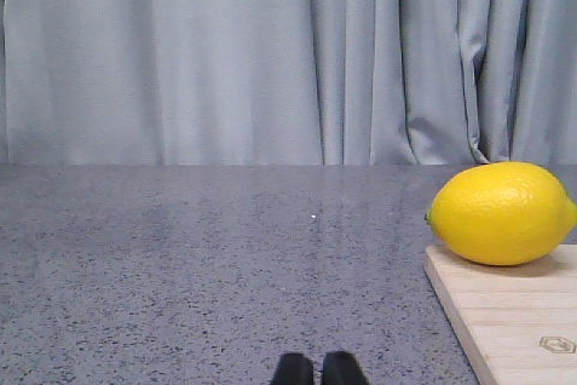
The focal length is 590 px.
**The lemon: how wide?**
7.4 cm.

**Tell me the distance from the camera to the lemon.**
35.9 cm.

